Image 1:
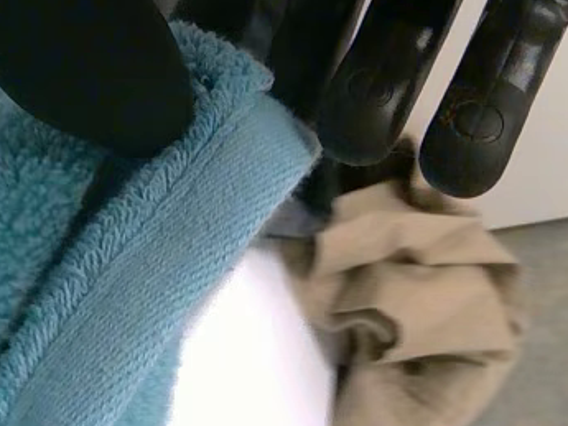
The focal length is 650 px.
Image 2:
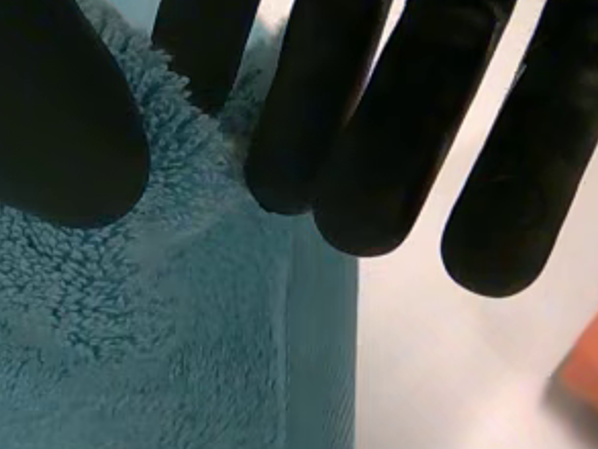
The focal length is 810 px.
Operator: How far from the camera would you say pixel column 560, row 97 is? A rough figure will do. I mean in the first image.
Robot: 669 mm
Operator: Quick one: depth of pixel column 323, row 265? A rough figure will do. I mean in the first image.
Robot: 478 mm
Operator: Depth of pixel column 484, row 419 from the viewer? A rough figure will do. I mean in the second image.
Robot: 293 mm
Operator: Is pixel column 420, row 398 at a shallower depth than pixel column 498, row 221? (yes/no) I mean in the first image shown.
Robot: Yes
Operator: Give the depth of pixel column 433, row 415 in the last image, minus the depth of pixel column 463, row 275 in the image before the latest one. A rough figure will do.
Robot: -246 mm
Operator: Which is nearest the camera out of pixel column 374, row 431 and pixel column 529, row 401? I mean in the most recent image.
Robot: Pixel column 374, row 431
